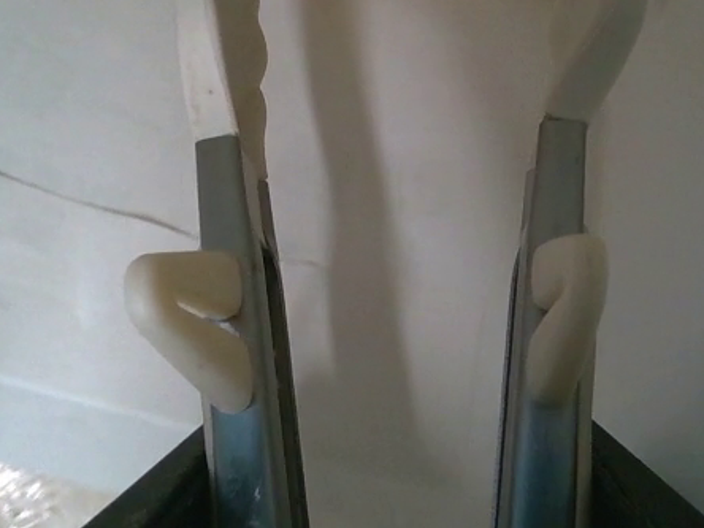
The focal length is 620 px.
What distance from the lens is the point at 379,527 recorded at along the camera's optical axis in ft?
0.676

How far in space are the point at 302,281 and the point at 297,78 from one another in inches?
2.62

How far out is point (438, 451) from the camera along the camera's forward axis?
0.210m

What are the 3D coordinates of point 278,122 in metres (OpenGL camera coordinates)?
(-0.024, 0.046, -0.202)

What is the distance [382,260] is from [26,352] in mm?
111

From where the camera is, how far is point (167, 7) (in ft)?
0.641

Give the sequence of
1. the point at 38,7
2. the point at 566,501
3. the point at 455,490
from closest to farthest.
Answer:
the point at 566,501 < the point at 38,7 < the point at 455,490

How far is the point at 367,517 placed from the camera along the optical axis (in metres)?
0.205

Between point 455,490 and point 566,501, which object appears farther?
point 455,490

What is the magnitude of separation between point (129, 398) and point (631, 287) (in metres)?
0.171

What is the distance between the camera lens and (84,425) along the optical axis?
19.1cm

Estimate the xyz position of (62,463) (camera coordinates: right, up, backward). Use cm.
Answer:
(-8.5, -5.8, -18.9)

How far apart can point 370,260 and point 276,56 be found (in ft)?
0.242

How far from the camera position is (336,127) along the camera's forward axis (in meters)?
0.205

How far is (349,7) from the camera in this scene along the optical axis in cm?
20.7

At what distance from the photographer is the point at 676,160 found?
22.0cm

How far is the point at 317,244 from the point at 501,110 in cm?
8.1

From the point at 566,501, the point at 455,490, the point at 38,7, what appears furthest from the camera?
the point at 455,490

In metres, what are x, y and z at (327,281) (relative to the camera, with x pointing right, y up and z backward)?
(-0.008, -0.005, -0.204)

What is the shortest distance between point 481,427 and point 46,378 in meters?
0.138

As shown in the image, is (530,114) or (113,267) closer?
(113,267)

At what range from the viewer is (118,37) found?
19.3 cm

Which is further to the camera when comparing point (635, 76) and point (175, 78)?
point (635, 76)
